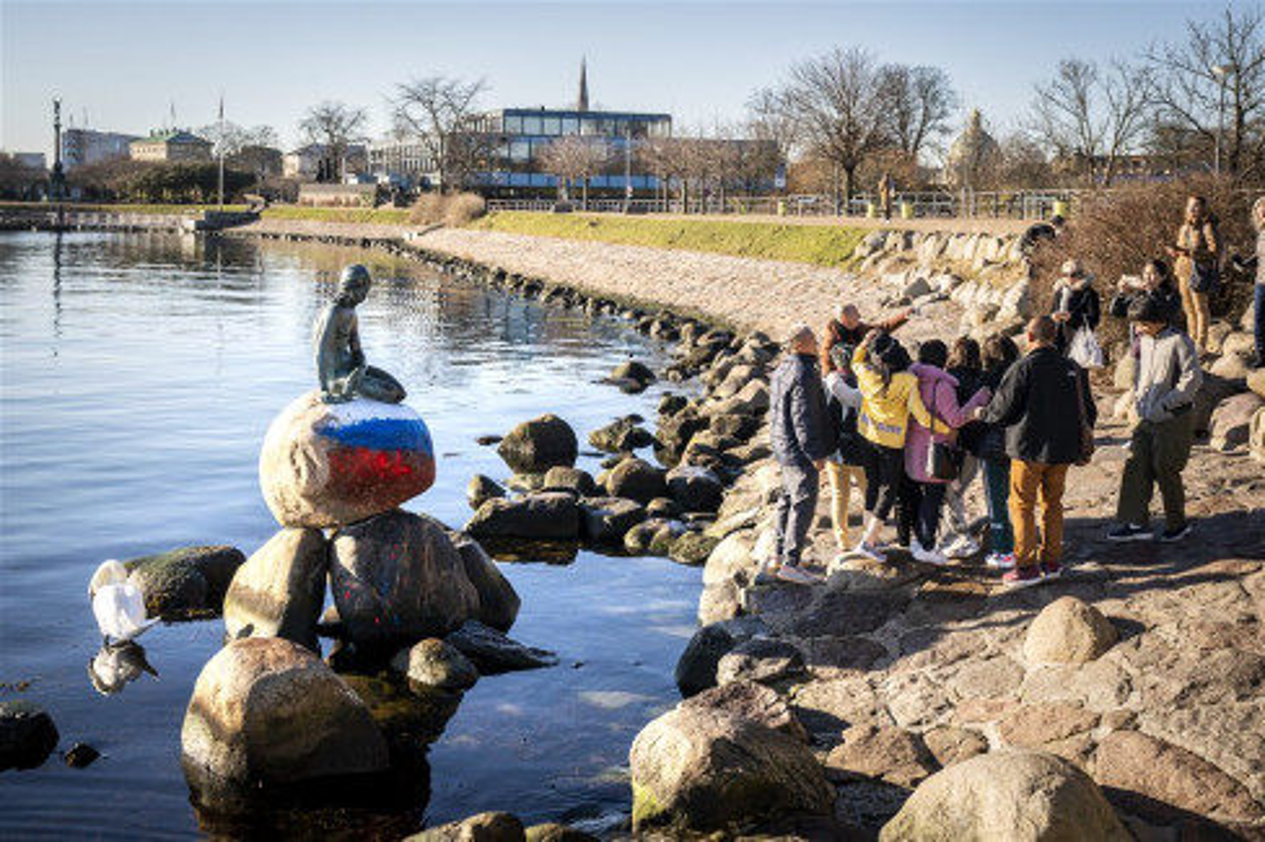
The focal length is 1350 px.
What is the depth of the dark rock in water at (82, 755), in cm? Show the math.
Edge pixels: (63, 755), (100, 755)
Physical size ≈ 25.2 cm
Size in the image = 100 - 63 = 37 px
Distance = focal length × physical size / size in the image = 1350 × 25.2 / 37 = 919.5 cm
